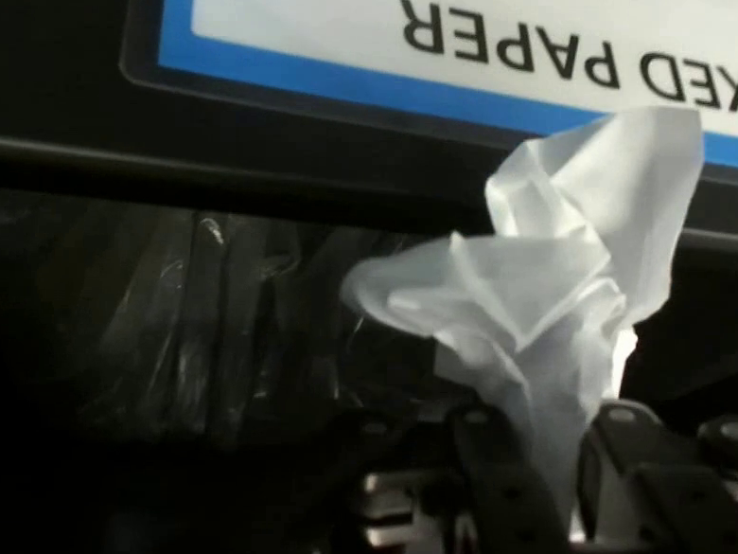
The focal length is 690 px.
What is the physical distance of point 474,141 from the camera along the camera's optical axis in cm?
17.7

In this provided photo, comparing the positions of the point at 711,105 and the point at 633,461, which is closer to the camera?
the point at 633,461

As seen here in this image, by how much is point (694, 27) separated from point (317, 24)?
0.129m

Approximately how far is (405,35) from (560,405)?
10.5 cm

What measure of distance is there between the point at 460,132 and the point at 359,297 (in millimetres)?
58

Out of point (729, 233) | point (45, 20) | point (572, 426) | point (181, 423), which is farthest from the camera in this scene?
point (181, 423)

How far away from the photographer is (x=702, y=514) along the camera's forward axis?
9.2cm

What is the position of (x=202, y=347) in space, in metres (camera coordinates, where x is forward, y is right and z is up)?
(0.522, -0.124, -0.052)

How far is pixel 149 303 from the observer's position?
480 mm

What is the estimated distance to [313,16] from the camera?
0.176 m

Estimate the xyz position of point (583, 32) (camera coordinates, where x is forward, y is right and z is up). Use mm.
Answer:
(205, 64, 72)

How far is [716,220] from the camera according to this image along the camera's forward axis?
0.636ft

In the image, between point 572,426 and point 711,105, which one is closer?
point 572,426

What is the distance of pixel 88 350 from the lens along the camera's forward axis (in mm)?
367

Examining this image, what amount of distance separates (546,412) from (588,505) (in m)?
0.018

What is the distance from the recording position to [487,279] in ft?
0.458

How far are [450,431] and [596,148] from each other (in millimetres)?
69

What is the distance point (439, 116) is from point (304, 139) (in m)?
0.037

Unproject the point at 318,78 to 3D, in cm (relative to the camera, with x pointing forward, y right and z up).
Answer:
(16.9, -1.2, 4.8)

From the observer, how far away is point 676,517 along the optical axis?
0.093 metres

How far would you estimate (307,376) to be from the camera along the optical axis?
0.537m

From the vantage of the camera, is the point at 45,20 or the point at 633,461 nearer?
the point at 633,461

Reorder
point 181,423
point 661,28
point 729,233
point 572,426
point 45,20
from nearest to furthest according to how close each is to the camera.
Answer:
point 572,426 → point 45,20 → point 729,233 → point 661,28 → point 181,423
